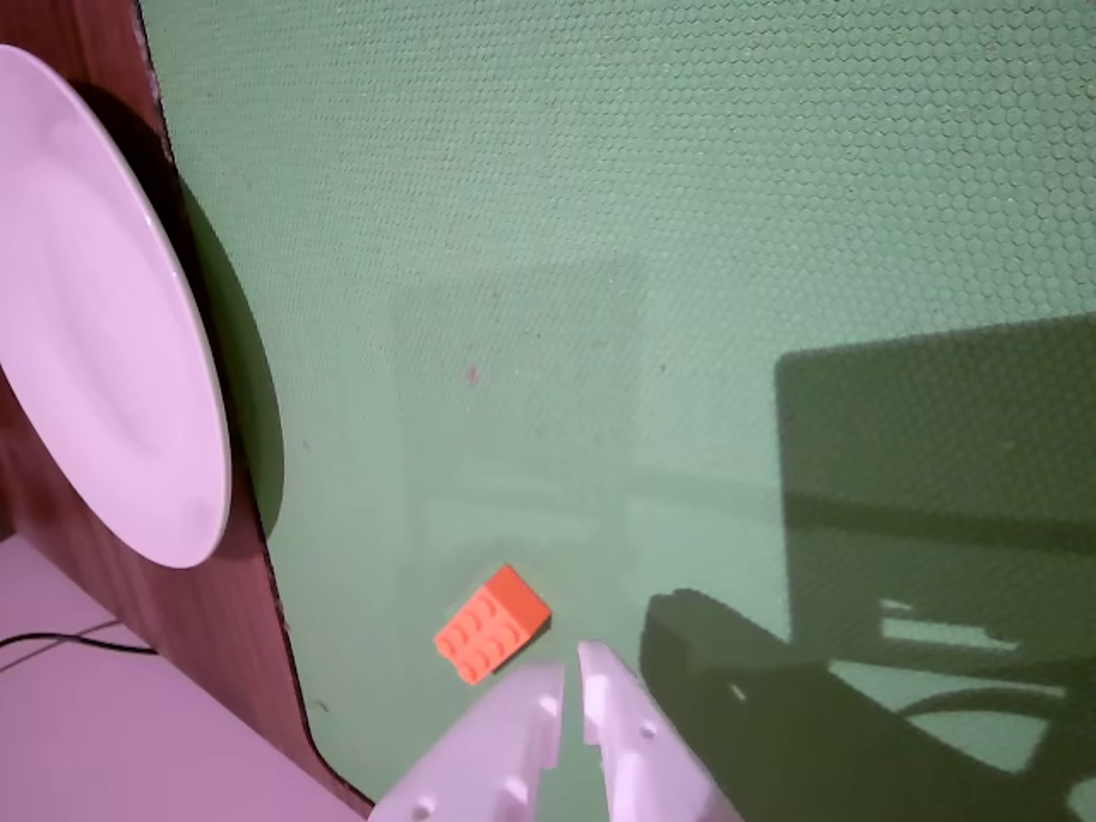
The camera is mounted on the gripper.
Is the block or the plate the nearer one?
block
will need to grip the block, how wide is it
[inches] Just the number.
0.7
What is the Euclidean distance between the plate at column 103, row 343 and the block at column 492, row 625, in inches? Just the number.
8.4
